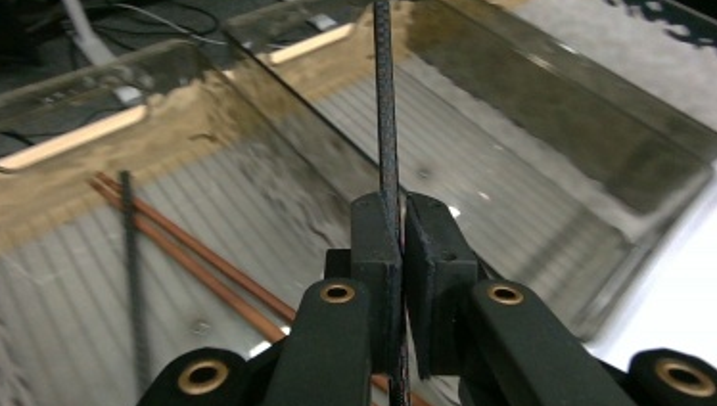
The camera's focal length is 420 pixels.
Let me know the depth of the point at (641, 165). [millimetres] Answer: 253 millimetres
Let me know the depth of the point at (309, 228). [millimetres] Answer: 237 millimetres
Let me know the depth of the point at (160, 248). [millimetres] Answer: 242 millimetres
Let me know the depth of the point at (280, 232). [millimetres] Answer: 257 millimetres
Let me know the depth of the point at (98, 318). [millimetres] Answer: 215 millimetres
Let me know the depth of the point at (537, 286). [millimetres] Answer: 256 millimetres
